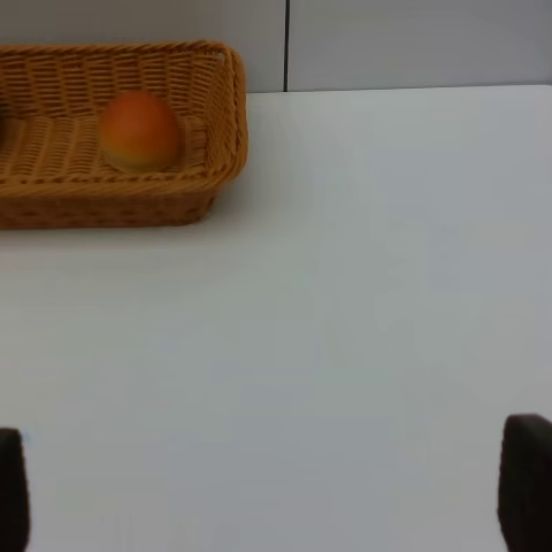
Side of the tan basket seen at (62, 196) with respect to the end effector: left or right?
I'm going with left.

